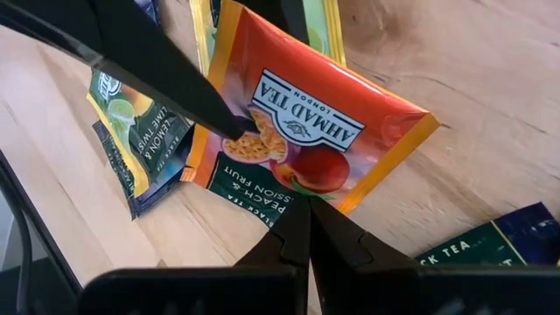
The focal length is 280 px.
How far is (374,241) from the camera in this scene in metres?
0.067

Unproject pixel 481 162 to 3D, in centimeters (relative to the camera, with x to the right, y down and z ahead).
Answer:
(7.2, 0.1, 10.3)

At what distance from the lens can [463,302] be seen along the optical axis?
3.6 cm

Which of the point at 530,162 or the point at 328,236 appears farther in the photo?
the point at 530,162

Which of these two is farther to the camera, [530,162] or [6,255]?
[6,255]

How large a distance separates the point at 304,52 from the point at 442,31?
0.059m

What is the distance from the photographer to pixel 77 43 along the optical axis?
0.202 feet

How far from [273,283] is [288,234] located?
0.039m

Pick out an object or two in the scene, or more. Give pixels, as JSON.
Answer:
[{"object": "orange-red packet", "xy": [305, 131]}]

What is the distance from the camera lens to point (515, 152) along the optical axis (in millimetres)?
99

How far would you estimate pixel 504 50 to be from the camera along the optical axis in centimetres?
9.7

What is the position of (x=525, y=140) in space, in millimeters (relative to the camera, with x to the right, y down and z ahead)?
(83, -6, 97)

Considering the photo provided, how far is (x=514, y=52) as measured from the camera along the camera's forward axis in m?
0.096

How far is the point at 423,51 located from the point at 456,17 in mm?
15

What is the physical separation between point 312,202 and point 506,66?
8.2cm

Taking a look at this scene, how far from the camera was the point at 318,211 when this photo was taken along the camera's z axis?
88 millimetres

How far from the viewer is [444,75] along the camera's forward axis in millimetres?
105

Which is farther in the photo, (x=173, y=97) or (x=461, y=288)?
(x=173, y=97)
